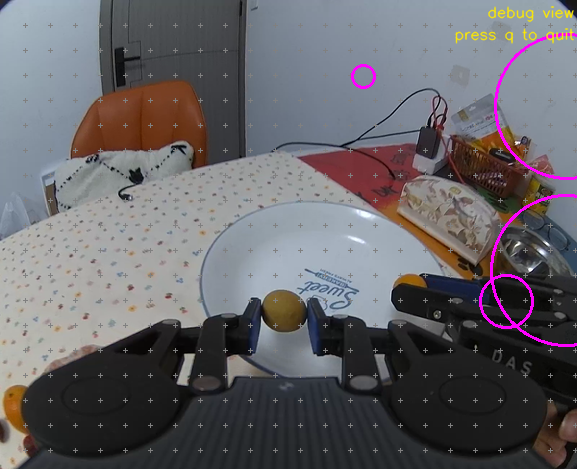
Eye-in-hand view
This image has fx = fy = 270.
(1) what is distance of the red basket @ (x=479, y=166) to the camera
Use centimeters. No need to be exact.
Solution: 50 cm.
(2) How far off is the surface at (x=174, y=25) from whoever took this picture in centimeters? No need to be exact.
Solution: 108 cm.
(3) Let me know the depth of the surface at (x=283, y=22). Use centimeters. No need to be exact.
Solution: 103 cm.
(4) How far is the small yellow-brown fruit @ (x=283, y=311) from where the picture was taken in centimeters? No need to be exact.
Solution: 14 cm.
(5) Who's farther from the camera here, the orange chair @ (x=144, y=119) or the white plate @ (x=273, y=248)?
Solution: The orange chair.
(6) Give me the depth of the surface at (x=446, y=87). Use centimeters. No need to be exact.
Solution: 59 cm.
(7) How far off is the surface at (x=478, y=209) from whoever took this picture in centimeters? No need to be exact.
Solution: 27 cm.
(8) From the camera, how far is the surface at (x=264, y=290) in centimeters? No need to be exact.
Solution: 24 cm.
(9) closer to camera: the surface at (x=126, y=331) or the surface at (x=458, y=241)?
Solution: The surface at (x=126, y=331).
